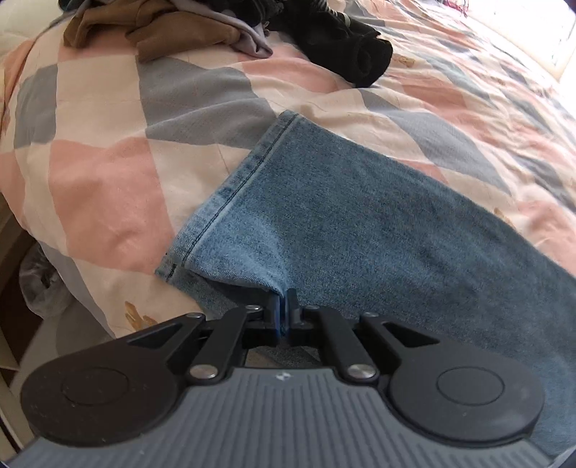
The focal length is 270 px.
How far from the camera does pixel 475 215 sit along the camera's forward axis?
0.192 metres

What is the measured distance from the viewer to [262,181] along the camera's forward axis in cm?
20.1

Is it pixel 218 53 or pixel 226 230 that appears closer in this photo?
pixel 226 230

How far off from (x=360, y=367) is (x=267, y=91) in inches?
10.38

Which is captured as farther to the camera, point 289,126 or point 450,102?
point 450,102

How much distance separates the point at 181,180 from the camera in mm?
206

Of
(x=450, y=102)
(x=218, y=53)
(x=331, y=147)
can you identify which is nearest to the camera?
(x=331, y=147)

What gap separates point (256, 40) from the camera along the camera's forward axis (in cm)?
26.7

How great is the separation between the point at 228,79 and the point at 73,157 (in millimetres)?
181

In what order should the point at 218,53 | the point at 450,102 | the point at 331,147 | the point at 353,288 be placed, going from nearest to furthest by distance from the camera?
the point at 353,288
the point at 331,147
the point at 218,53
the point at 450,102

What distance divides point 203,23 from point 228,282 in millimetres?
279

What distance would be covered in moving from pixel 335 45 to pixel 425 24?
0.553m

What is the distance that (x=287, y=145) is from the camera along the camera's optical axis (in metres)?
0.212

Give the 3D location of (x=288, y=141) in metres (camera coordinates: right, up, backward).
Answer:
(0.004, 0.072, -0.213)

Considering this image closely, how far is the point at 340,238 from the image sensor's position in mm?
183

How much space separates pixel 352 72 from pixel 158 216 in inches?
11.09

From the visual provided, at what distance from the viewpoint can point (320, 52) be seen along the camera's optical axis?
1.038 ft

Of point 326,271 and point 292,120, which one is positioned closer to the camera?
point 326,271

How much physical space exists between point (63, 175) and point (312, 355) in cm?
26.9

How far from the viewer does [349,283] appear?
169 millimetres

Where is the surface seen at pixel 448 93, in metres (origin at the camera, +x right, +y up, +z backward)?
(0.265, 0.218, -0.329)

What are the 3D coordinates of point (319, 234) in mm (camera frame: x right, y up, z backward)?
(25, -3, -185)

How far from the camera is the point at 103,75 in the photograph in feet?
0.708
